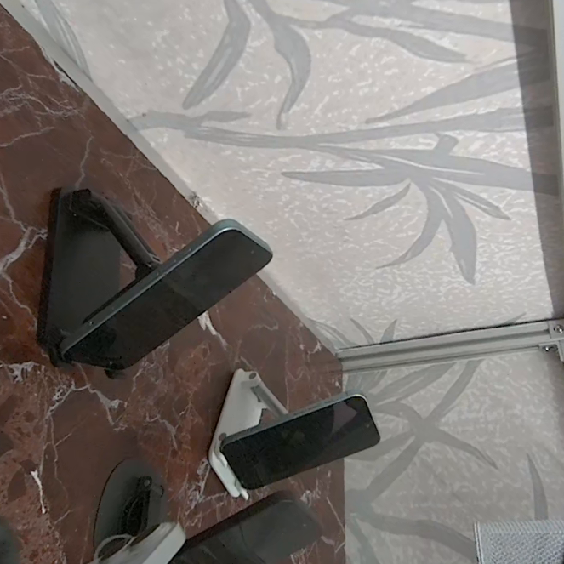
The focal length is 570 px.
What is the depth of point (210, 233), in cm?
35.6
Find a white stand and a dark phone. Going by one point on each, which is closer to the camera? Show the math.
White stand: at (251, 399), depth: about 63.4 cm
Dark phone: at (330, 430), depth: about 54.8 cm
Comparison: 54.8 < 63.4
Closer to the camera: dark phone
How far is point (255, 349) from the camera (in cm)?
68.9
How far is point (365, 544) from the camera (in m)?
0.883
